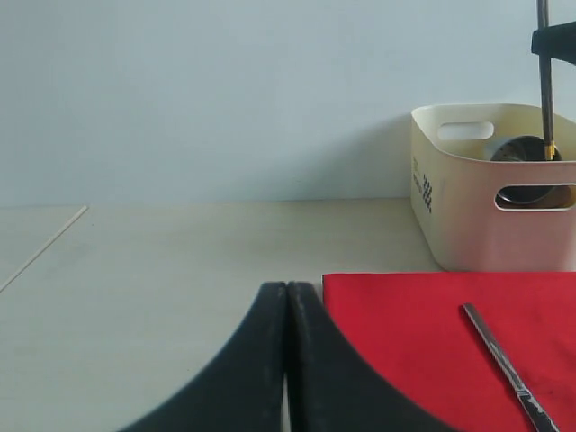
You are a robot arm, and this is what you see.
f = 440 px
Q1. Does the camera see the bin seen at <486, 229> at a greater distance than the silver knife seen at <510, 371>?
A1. yes

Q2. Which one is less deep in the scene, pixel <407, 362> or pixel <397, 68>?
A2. pixel <407, 362>

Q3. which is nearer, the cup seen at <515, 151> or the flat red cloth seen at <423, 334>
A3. the flat red cloth

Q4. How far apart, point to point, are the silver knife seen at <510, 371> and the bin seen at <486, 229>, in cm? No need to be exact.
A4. 15 centimeters

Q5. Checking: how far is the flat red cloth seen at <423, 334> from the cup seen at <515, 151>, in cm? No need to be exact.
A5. 27 centimeters

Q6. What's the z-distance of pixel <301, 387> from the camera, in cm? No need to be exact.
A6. 7 centimeters

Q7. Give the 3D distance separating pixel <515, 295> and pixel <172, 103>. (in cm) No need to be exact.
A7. 48 centimeters

